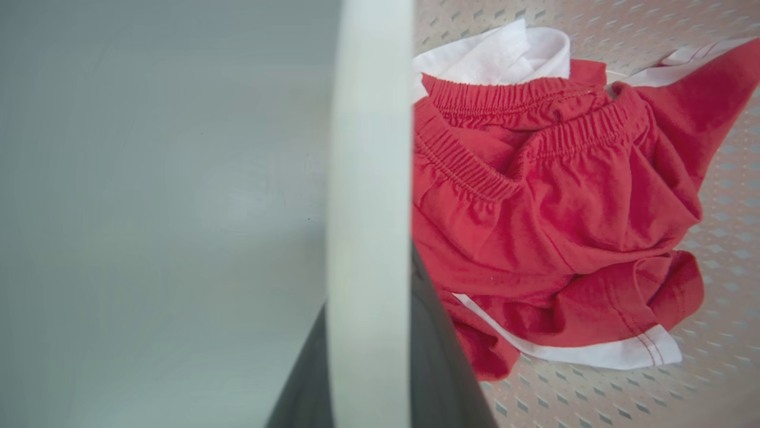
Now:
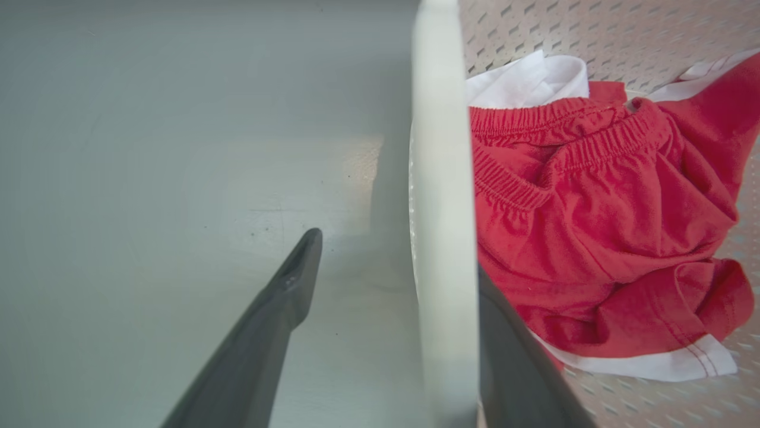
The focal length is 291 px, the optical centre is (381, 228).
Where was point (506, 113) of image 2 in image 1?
[480, 89]
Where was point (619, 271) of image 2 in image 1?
[581, 264]
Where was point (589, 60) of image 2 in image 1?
[572, 35]
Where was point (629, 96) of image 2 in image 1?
[609, 79]
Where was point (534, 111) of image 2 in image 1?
[510, 90]
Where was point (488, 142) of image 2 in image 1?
[458, 123]
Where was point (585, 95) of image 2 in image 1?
[565, 75]
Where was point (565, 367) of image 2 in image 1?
[522, 354]
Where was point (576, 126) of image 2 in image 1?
[553, 110]
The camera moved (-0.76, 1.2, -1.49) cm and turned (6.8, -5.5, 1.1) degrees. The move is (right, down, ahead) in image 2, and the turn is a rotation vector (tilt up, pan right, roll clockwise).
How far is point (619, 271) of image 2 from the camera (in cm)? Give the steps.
Same point in image 1: (581, 264)
Lens distortion: small
With the camera's turn undone = (581, 264) rotated by (-6.8, 5.5, -1.1) degrees = (632, 299)
Disparity in y = 299 − 271 = 28 px
Pixels from centre = 299 − 228 = 71 px
Depth = (focal length × move down − pixels from centre × move ahead) ÷ disparity = (291 × 1.2 − 71 × (-1.49)) ÷ 28 = (349.2 − (-105.79)) ÷ 28 = 454.99 ÷ 28 = 16.2 cm
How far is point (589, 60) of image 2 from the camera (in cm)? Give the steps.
Same point in image 1: (572, 35)
Lens distortion: too large to triangulate
Depth by eye ≈ 17.3 cm
